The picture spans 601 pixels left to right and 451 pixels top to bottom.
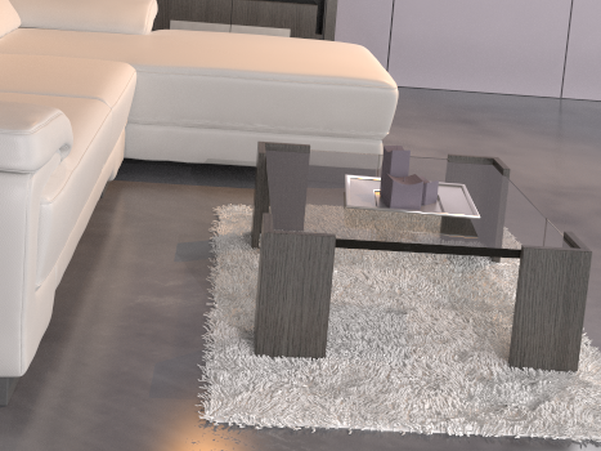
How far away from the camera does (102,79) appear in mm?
3333

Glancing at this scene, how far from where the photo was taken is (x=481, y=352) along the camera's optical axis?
2.56 meters

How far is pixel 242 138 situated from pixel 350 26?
248 centimetres

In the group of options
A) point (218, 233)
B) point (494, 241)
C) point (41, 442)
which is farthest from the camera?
point (218, 233)

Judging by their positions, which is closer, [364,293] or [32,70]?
[364,293]

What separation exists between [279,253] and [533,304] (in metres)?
0.56

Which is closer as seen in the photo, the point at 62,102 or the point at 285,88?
the point at 62,102

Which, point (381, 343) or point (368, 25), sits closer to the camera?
point (381, 343)

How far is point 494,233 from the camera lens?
2547 millimetres

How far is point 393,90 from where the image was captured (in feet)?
12.6

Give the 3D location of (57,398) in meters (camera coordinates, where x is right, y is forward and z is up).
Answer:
(-0.46, 2.22, -0.32)

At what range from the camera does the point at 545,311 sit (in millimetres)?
2463

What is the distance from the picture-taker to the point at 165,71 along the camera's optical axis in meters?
3.79

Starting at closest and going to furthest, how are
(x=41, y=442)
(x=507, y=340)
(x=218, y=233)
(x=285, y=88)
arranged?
(x=41, y=442) < (x=507, y=340) < (x=218, y=233) < (x=285, y=88)

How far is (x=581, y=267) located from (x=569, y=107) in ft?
12.5

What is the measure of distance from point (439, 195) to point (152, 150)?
137 centimetres

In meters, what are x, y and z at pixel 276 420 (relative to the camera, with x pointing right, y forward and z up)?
(-0.04, 2.18, -0.36)

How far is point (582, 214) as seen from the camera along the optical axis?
387cm

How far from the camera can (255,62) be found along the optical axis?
388cm

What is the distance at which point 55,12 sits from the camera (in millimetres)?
4341

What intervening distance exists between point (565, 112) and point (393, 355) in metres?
3.69

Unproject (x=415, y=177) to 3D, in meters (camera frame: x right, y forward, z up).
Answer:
(0.27, 2.70, 0.11)

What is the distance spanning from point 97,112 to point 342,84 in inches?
45.2
